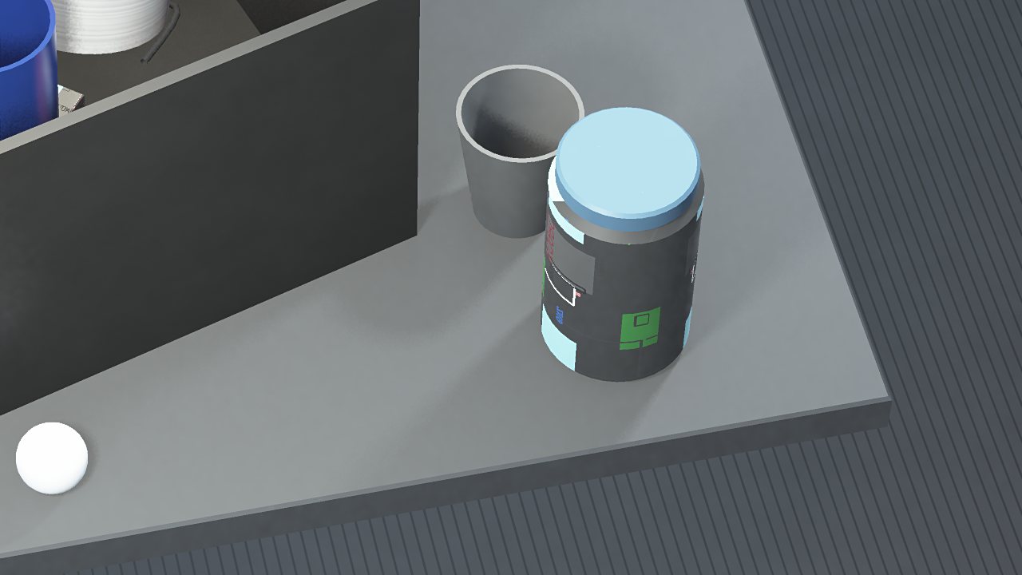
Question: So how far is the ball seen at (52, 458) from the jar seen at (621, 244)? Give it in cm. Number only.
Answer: 33

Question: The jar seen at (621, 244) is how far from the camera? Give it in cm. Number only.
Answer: 204

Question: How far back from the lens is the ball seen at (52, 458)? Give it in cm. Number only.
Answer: 205

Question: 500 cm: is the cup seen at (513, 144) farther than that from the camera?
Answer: nope

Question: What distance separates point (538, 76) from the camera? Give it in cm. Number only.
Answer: 218

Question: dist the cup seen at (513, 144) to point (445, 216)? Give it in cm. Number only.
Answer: 6

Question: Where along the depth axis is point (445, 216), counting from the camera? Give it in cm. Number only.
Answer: 221

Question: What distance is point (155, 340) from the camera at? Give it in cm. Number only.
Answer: 214

